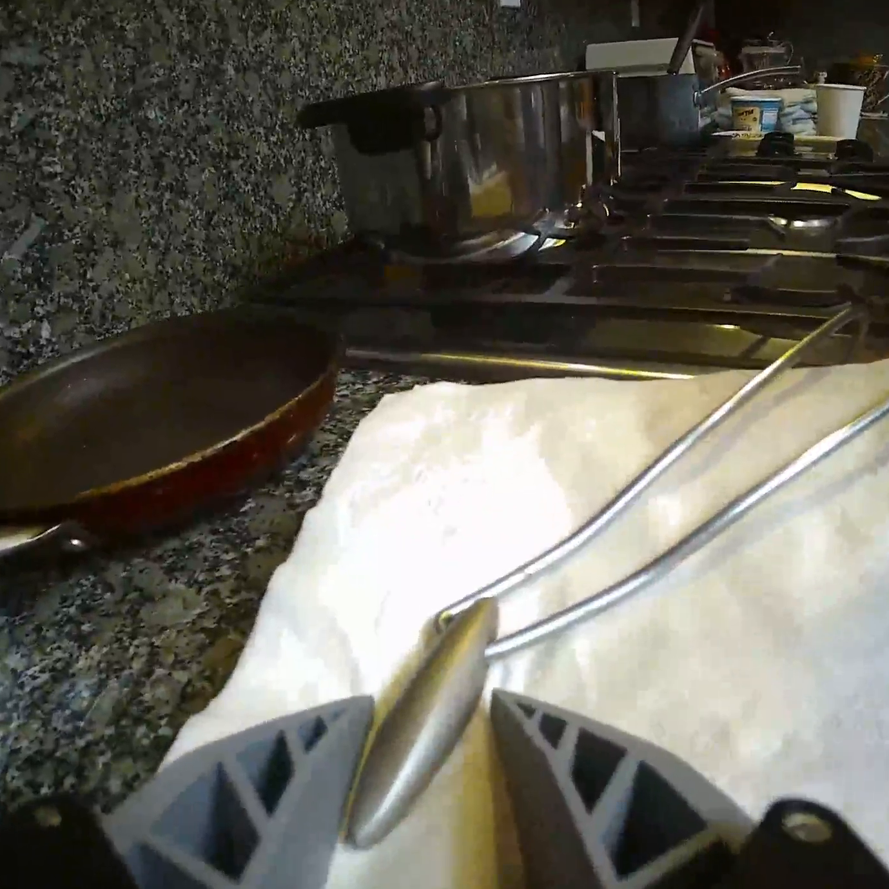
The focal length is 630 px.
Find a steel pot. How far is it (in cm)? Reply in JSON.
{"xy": [445, 167], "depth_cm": 35.2}
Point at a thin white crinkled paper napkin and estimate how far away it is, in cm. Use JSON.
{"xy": [886, 651], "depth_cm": 10.2}
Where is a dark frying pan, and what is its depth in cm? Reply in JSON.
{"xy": [129, 434], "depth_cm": 31.4}
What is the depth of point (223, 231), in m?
0.492
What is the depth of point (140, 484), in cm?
21.4
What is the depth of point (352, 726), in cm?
10.8
